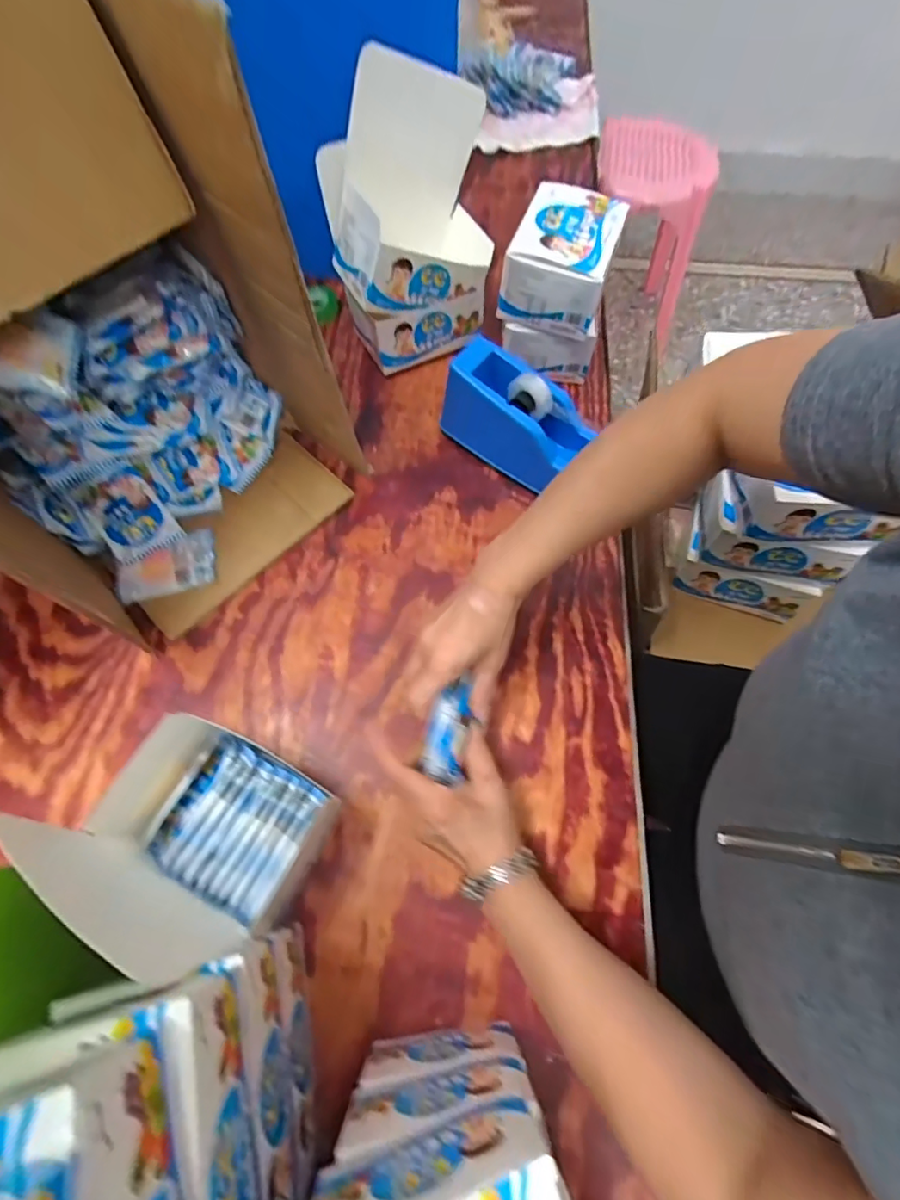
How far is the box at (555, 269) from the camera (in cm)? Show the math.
Opposite edges: (580, 186), (539, 326)
True size: about 16.3 cm
Size in pixels = sqrt((580 - 539)^2 + (326 - 186)^2) = 146 px
Focal length: about 530 px
Distance = focal length * true size / size in pixels = 530 * 16.3 / 146 = 59.2 cm
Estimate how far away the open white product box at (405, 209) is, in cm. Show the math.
Opposite edges: (372, 42), (391, 375)
True size: about 38.2 cm
Size in pixels = sqrt((391 - 372)^2 + (375 - 42)^2) = 334 px
Distance = focal length * true size / size in pixels = 530 * 38.2 / 334 = 60.6 cm
